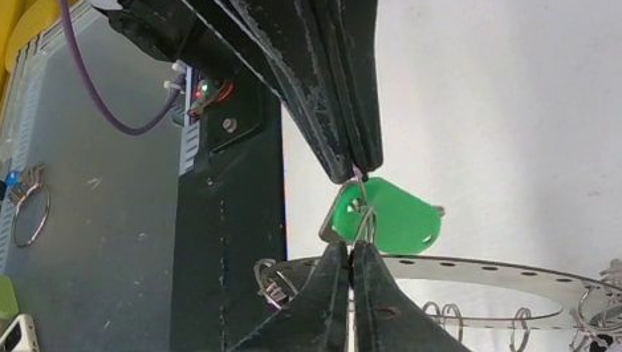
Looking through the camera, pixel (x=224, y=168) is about 53.9 cm away.
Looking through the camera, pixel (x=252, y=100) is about 54.7 cm away.
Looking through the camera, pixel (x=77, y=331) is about 59.8 cm away.
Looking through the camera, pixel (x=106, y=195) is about 66.2 cm away.
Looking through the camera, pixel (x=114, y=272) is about 59.5 cm away.
